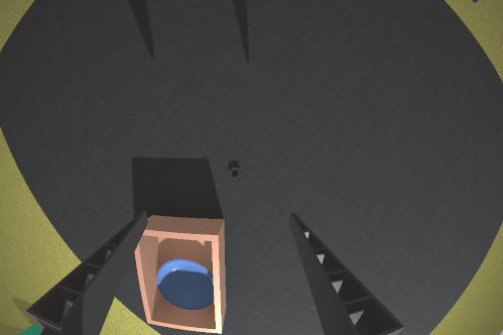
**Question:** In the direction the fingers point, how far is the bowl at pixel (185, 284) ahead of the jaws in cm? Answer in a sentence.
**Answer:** Counting only the direction the gripper points, the bowl is ahead of the jaw tips by 7.2 centimetres.

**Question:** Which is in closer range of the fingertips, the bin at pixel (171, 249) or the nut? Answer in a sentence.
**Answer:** In the comparison of the bin and the nut, the gripper's nearest is the nut.

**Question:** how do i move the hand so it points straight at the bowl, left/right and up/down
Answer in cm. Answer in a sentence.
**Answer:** For a straight-on approach to the bowl, shift the end effector 5.1 centimetres left and 15.5 centimetres down.

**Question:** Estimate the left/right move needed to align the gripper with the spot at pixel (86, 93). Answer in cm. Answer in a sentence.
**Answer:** Taken left-right from the claw, the spot at pixel (86, 93) is located 20.8 centimetres left.

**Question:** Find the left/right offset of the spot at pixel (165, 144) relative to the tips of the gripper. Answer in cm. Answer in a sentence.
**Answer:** Compared with the fingertips, the spot at pixel (165, 144) sits off to the side by 7.2 centimetres left.

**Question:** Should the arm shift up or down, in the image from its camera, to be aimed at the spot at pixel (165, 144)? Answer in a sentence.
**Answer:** From the wrist cam's viewpoint, getting the tool on the spot at pixel (165, 144) means going up.

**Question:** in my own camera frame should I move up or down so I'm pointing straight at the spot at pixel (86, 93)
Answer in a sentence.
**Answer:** To point right at the spot at pixel (86, 93), the image-frame shift for the gripper is up.

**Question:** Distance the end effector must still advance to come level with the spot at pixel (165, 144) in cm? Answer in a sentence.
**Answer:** The forward offset of the spot at pixel (165, 144) from the gripper's fingertips along the approach axis is 13.4 centimetres.

